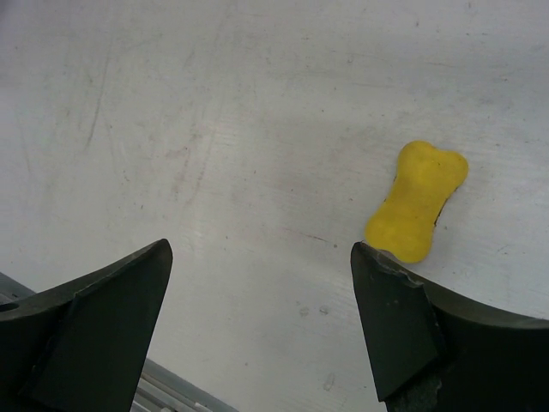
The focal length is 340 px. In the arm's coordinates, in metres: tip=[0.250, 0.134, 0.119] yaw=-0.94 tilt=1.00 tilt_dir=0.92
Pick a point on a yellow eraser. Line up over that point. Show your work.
Yellow eraser: at (418, 202)
Spot straight below the gripper: (324, 240)
Error right in the picture ≈ 0.064 m
Error up in the picture ≈ 0.025 m
Picture right, in the arm's axes = (cos(yaw), sin(yaw)) = (cos(-0.94), sin(-0.94)) = (0.590, -0.808)
Picture up, in the arm's axes = (-sin(yaw), cos(yaw)) = (0.808, 0.590)
Move = error right * picture right + error up * picture up = 0.064 * (0.590, -0.808) + 0.025 * (0.808, 0.590) = (0.058, -0.037) m
Goal = tip + move = (0.250, 0.134) + (0.058, -0.037) = (0.308, 0.097) m
Length of the move = sqrt(0.058^2 + (-0.037)^2) = 0.069 m
Lined up before moving (within 0.02 m)? 0.069 >= 0.02, so no
